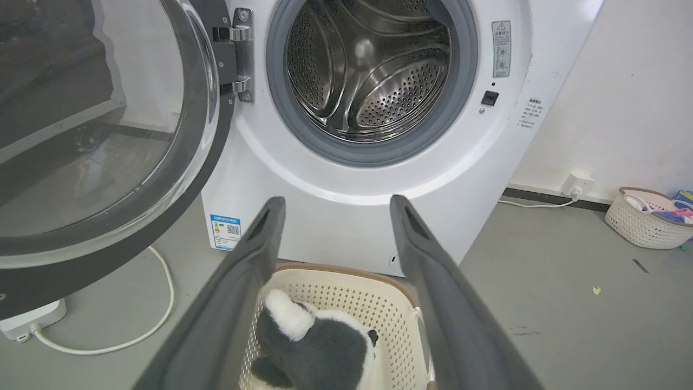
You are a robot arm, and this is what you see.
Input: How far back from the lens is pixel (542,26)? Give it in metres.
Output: 0.359
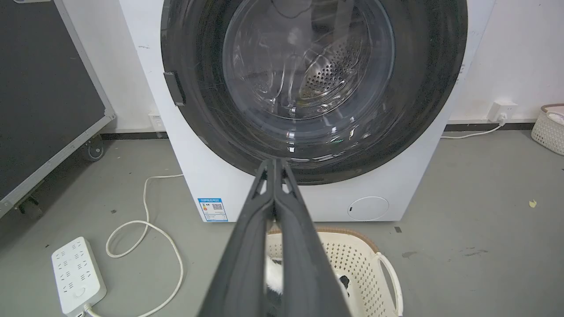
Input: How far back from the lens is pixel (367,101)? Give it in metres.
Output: 0.440
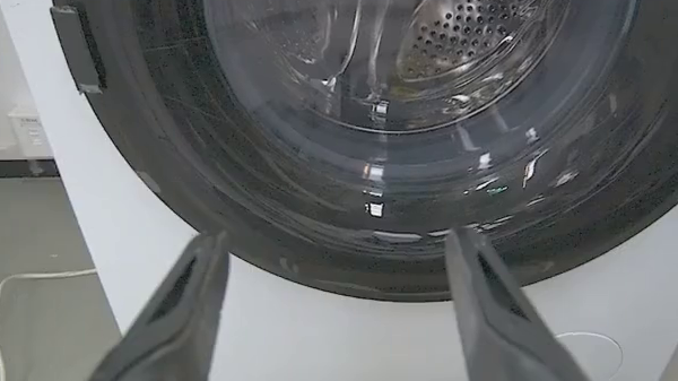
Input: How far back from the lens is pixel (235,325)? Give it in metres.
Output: 0.570
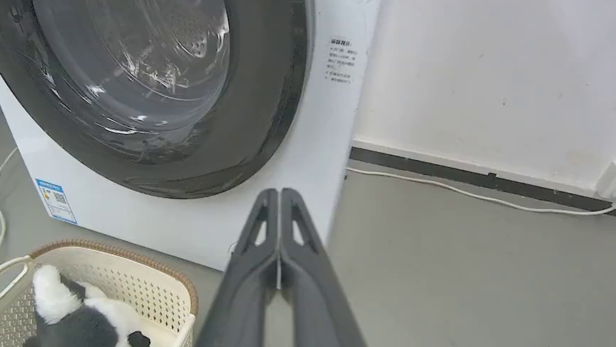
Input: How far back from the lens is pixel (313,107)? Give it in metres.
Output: 0.448
